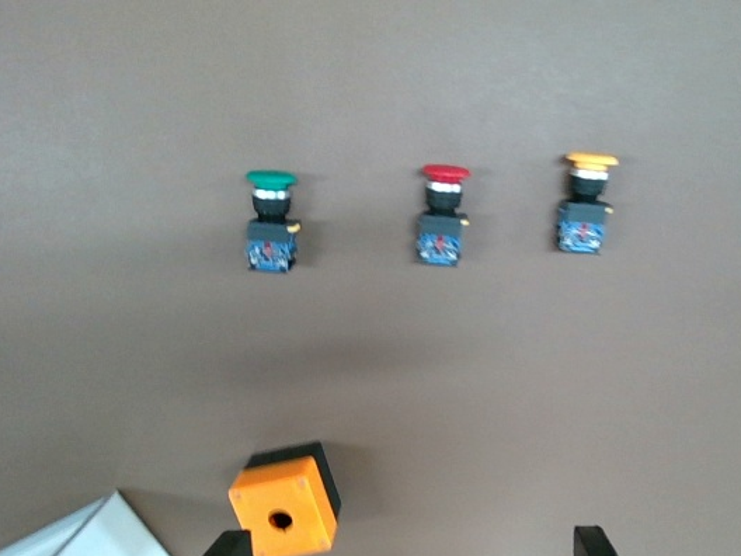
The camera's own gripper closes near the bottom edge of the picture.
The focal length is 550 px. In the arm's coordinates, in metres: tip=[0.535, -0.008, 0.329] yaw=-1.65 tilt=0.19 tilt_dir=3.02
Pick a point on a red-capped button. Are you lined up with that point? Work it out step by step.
Red-capped button: pixel (438, 171)
Where the gripper would land: (435, 293)
Gap right in the image ≈ 0.005 m
Gap up in the image ≈ 0.103 m
Image right, in the arm's axes = (cos(yaw), sin(yaw)) = (cos(-1.65), sin(-1.65)) = (-0.079, -0.997)
Image up, in the arm's axes = (-sin(yaw), cos(yaw)) = (0.997, -0.079)
Move = gap right × image right + gap up × image up = 0.005 × (-0.079, -0.997) + 0.103 × (0.997, -0.079) = (0.102, -0.013) m
New position = tip + move = (0.535, -0.008) + (0.102, -0.013) = (0.637, -0.021) m
Length of the move = √(0.102² + (-0.013)²) = 0.103 m
Lined up (within 0.02 m)? 0.103 ≥ 0.02, so no
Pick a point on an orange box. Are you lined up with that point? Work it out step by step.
Orange box: pixel (285, 499)
Where the gripper would land: (435, 293)
Gap right in the image ≈ -0.133 m
Gap up in the image ≈ -0.167 m
Image right, in the arm's axes = (cos(yaw), sin(yaw)) = (cos(-1.65), sin(-1.65)) = (-0.079, -0.997)
Image up, in the arm's axes = (-sin(yaw), cos(yaw)) = (0.997, -0.079)
Move = gap right × image right + gap up × image up = -0.133 × (-0.079, -0.997) + (-0.167) × (0.997, -0.079) = (-0.156, 0.146) m
New position = tip + move = (0.535, -0.008) + (-0.156, 0.146) = (0.379, 0.138) m
Length of the move = √((-0.156)² + 0.146²) = 0.214 m
Lined up (within 0.02 m)? 0.214 ≥ 0.02, so no
